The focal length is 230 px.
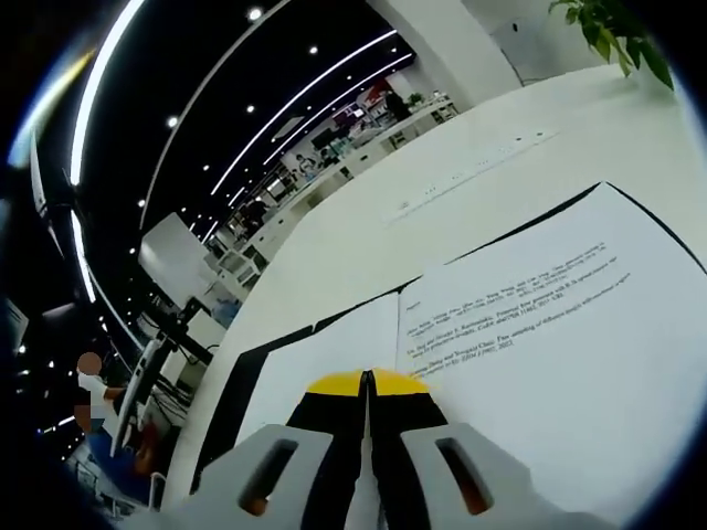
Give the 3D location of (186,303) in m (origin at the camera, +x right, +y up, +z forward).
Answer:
(-3.461, -0.632, 3.585)

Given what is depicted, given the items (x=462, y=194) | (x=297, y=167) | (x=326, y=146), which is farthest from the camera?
(x=297, y=167)

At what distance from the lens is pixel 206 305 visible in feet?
11.820

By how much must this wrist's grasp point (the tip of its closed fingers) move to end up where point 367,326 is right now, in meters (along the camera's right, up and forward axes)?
(-0.001, 0.019, 0.049)

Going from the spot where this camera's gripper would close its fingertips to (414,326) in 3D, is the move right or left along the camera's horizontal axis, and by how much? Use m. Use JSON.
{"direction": "right", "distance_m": 0.029}

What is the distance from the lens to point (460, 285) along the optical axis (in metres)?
0.142

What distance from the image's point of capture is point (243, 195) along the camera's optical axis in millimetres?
5372

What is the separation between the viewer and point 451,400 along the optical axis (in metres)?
0.093

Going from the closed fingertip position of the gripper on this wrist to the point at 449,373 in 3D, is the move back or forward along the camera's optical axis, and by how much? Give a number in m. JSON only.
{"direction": "back", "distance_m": 0.020}

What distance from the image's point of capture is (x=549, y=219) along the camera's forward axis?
0.123 m

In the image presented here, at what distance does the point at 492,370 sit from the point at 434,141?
61.6cm

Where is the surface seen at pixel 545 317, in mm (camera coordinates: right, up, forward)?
(88, -22, 86)

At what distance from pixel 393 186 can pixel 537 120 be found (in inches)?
12.59

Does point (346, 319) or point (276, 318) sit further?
point (276, 318)

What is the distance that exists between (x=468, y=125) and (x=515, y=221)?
49.5 centimetres

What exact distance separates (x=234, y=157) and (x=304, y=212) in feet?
11.463

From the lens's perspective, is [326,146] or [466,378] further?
[326,146]

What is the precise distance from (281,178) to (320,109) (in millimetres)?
2180

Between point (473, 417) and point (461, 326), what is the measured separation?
0.055 meters

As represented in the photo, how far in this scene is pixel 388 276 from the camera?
0.732ft

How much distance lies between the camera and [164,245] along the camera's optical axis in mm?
3154

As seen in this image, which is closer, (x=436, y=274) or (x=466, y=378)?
(x=466, y=378)

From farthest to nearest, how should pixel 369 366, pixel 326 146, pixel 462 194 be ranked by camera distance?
1. pixel 326 146
2. pixel 462 194
3. pixel 369 366

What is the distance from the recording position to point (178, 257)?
11.038ft

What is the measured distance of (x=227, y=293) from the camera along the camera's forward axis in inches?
140.07

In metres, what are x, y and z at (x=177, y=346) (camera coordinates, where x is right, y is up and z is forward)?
(-0.409, -0.166, 0.374)

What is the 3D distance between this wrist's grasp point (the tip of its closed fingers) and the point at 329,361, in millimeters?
59
